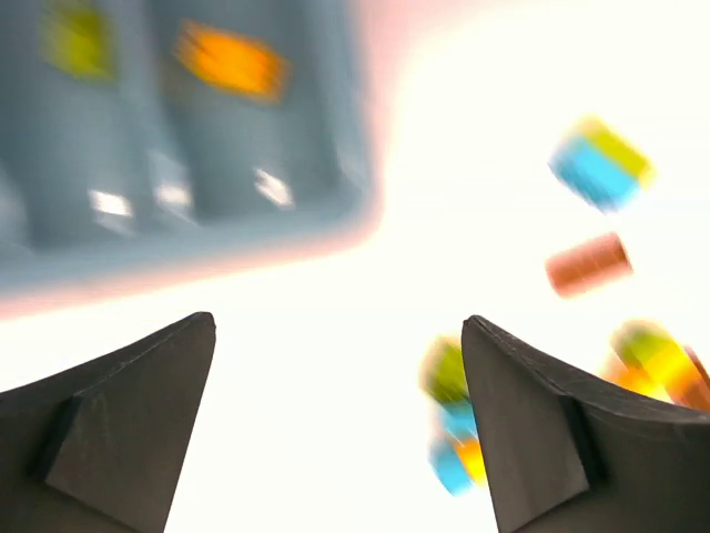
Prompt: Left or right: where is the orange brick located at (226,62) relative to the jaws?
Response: left

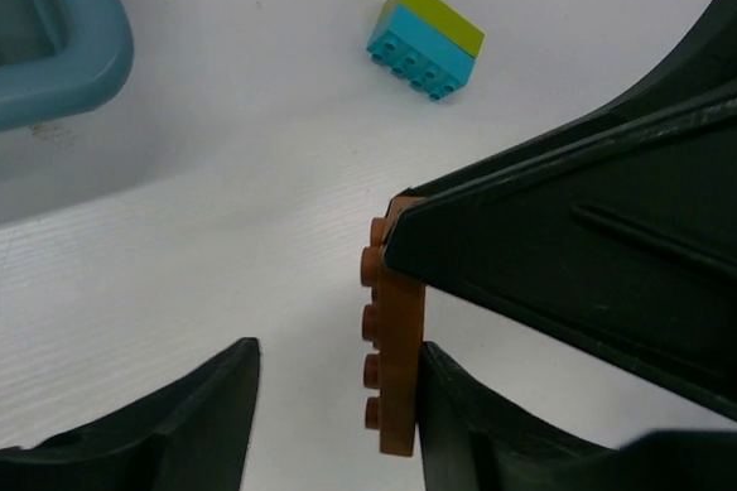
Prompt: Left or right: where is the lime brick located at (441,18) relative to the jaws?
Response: right

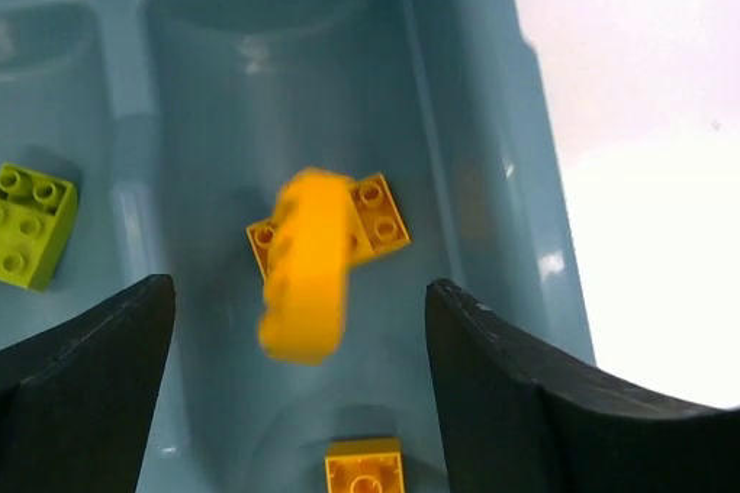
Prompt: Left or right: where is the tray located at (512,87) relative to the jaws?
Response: right

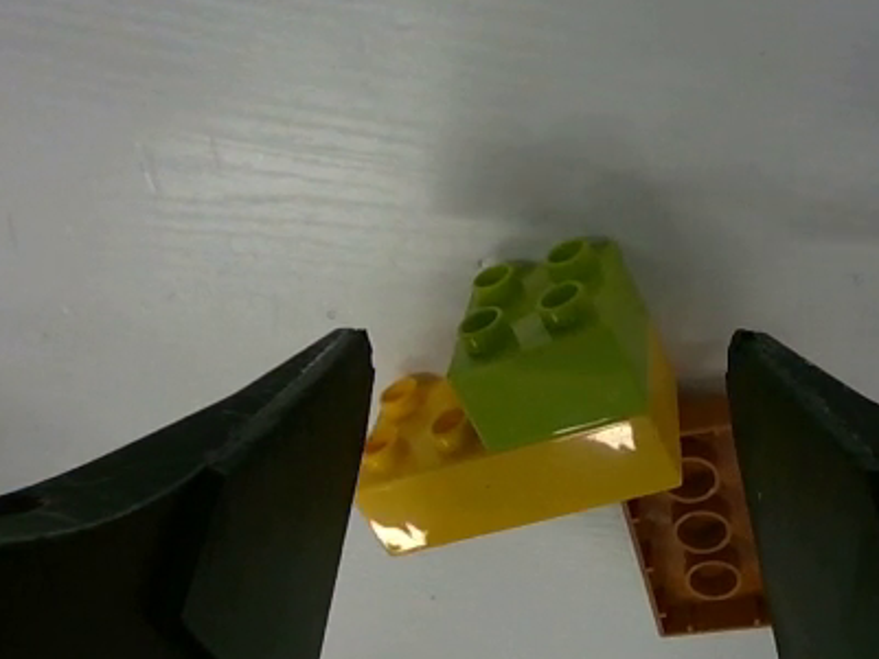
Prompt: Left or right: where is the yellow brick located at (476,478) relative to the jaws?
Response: left

